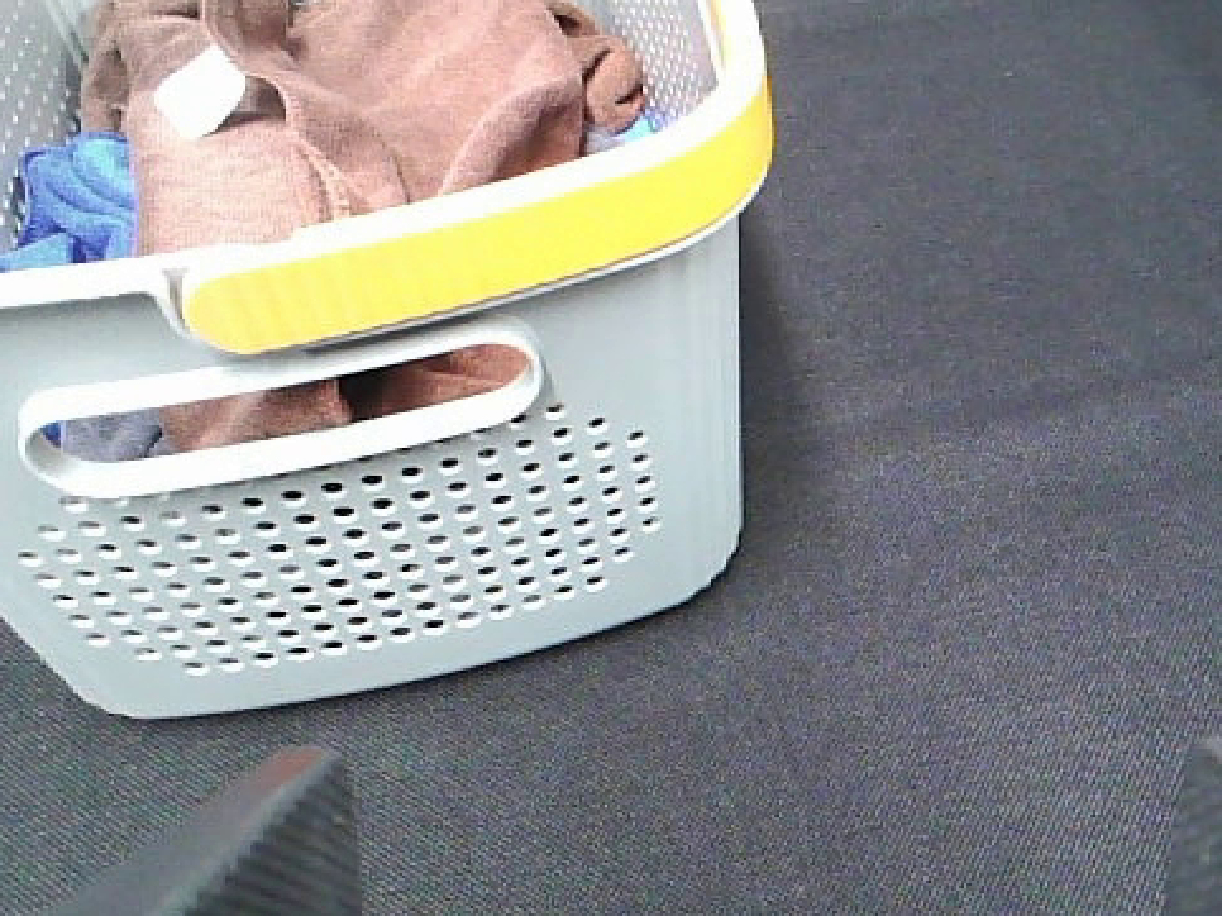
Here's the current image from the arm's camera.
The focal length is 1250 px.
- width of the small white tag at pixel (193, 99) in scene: 3.3 cm
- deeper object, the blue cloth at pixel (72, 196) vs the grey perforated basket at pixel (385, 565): the blue cloth
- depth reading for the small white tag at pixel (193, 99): 47.4 cm
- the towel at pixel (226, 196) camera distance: 44.7 cm
